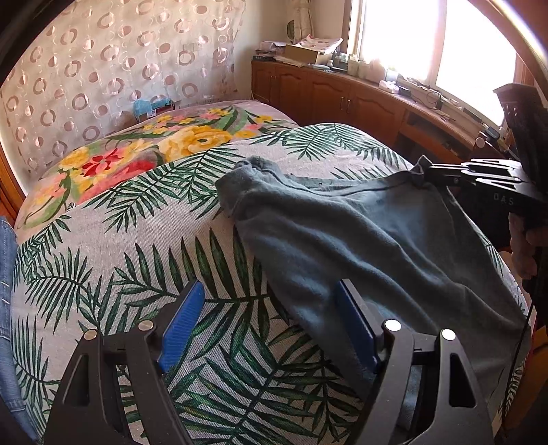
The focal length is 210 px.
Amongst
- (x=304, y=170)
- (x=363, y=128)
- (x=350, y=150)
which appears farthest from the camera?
(x=363, y=128)

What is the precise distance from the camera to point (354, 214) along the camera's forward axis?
13.7cm

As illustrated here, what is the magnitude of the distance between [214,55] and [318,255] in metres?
1.95

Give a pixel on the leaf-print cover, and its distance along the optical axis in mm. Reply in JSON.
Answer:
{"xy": [113, 274], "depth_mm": 120}

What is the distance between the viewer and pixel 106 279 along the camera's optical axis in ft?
0.38

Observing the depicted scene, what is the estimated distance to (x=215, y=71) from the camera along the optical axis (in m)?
1.41

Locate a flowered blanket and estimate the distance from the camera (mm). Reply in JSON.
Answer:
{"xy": [144, 154], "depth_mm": 696}

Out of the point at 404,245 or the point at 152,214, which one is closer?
the point at 404,245

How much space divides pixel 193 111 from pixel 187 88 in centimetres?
70.4

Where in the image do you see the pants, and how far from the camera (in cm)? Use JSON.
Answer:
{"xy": [370, 240], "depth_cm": 13.1}

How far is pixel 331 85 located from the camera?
3.637ft

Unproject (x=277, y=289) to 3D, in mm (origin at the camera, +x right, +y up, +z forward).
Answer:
(5, -35, 123)

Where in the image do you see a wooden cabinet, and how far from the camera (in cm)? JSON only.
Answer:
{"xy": [329, 92], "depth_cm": 115.4}

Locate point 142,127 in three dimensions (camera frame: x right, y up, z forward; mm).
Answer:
(-665, 544, 879)

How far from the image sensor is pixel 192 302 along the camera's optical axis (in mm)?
96

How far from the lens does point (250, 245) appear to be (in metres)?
0.14

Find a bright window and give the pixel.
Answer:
(438,41)

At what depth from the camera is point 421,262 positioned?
0.12m

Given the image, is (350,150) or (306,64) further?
(306,64)

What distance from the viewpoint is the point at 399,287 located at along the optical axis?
0.11m

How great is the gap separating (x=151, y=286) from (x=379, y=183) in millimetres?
215

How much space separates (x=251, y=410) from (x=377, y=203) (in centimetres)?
17.6
